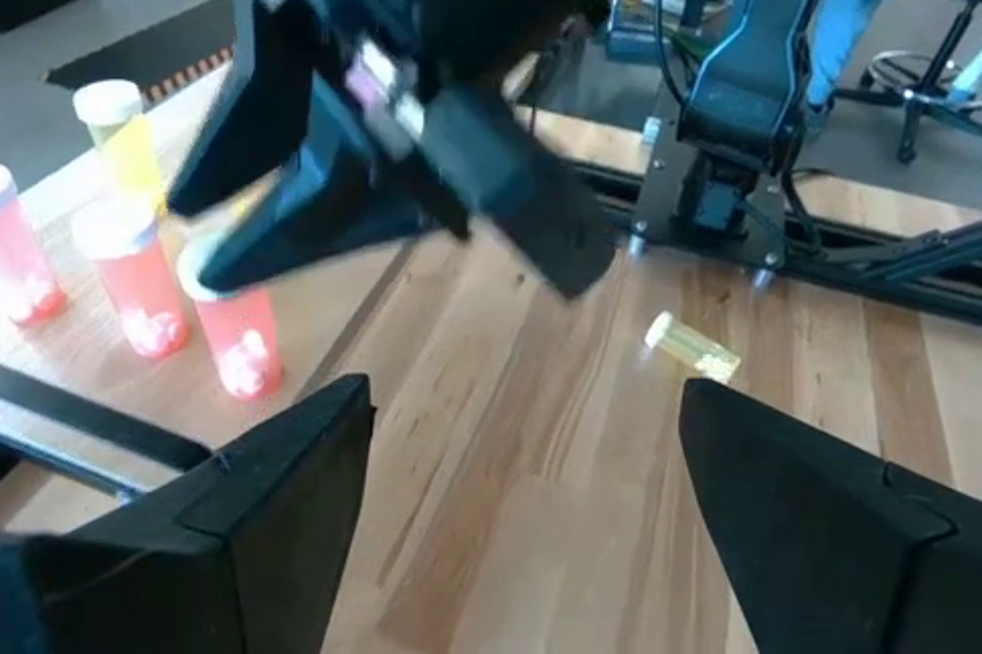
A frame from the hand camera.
Operator: in the photo, does the translucent pink-orange bottle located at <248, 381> have to go down or up to get to the cap located at <114, 225>?
(A) down
(B) up
Robot: B
Operator: If the robot's other arm moved the cap located at <114, 225> into line with this gripper, toward which side of the image would it move it?
(A) right
(B) left
Robot: A
Operator: Is the translucent pink-orange bottle located right or left of the gripper in the camera view?
(A) right
(B) left
Robot: B
